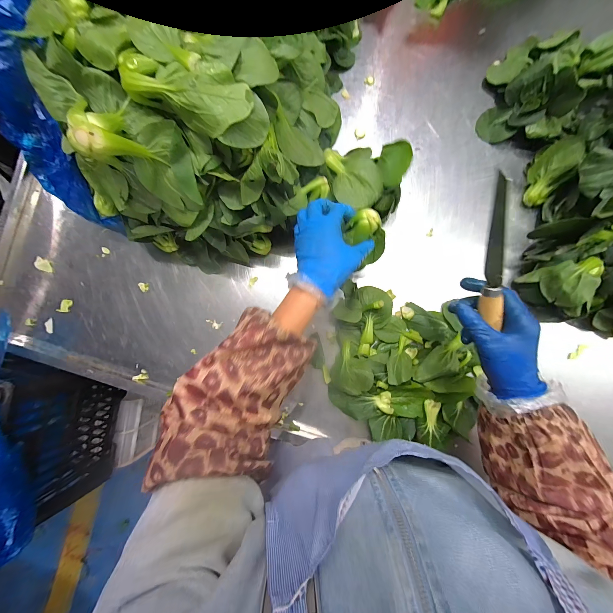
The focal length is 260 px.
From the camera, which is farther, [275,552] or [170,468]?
[170,468]

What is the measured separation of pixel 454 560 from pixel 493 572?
0.081ft

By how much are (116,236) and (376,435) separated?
609 millimetres

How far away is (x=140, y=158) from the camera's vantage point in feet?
1.019

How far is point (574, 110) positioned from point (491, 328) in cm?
38.1

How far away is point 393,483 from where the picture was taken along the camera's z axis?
0.233 metres

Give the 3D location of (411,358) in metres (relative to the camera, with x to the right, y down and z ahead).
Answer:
(0.167, 0.084, 0.415)

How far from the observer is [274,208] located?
14.65 inches

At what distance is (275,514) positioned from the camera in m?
0.225

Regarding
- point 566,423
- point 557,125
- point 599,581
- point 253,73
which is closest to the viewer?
point 599,581

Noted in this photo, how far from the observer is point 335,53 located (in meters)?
0.478

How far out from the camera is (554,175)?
39.5 centimetres

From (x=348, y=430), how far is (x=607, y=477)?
294 millimetres

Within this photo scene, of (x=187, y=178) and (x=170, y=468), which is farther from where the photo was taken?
(x=187, y=178)

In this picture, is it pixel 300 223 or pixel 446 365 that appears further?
pixel 446 365

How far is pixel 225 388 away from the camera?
27.2 centimetres

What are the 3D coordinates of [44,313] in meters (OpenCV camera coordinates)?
(-0.532, 0.015, 0.526)

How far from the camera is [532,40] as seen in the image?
1.454 feet

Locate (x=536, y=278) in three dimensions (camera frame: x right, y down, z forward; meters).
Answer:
(0.346, -0.043, 0.389)

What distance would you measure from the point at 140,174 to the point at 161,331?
28.7cm

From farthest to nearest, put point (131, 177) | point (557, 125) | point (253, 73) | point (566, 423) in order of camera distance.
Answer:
point (557, 125) > point (131, 177) > point (253, 73) > point (566, 423)

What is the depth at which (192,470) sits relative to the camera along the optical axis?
224 millimetres

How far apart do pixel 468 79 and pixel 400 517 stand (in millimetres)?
666
